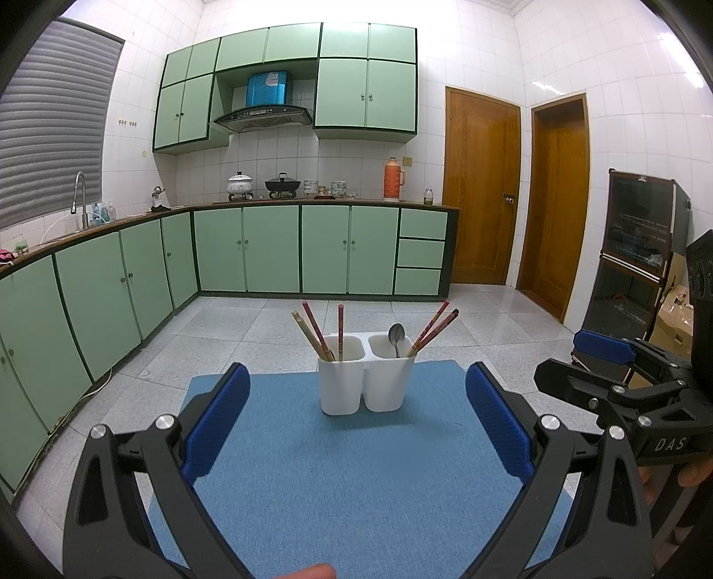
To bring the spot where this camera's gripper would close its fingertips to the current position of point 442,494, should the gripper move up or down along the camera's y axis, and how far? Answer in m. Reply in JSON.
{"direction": "down", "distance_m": 0.235}

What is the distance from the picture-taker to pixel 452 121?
7.093 ft

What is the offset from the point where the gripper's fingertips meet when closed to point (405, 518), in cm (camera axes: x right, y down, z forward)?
(5.8, 24.4, 11.7)

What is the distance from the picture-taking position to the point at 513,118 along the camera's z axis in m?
2.117

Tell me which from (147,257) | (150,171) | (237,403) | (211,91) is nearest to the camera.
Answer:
(237,403)

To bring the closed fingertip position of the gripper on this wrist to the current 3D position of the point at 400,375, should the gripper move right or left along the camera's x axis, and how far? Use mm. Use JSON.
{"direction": "right", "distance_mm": 65}

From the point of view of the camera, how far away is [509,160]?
2294 millimetres

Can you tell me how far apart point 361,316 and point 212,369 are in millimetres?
1068

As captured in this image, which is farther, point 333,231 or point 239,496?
point 333,231

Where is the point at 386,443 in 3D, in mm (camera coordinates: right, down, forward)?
(42, 231, 371)

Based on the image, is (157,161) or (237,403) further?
(157,161)

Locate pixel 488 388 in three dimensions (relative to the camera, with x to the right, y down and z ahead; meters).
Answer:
(0.050, 0.037, 0.093)

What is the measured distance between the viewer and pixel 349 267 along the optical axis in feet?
6.899

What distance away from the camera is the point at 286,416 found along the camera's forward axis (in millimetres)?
414

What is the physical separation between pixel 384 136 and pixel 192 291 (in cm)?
207.2

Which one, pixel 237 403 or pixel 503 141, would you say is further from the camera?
pixel 503 141

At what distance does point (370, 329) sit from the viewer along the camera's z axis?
1.761 meters

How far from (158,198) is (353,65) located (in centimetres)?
199.5

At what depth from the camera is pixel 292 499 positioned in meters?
0.269

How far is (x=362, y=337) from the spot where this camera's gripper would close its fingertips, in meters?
0.308

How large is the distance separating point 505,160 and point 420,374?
8.911 feet

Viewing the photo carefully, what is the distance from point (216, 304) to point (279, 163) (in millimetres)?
1384

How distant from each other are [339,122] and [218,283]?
5.352ft

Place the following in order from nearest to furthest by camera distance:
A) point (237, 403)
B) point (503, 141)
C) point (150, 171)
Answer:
1. point (237, 403)
2. point (150, 171)
3. point (503, 141)

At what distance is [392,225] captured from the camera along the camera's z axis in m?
1.988

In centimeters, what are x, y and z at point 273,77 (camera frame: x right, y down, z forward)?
(-72.5, -183.3, 171.5)

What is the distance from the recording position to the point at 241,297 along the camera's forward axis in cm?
214.0
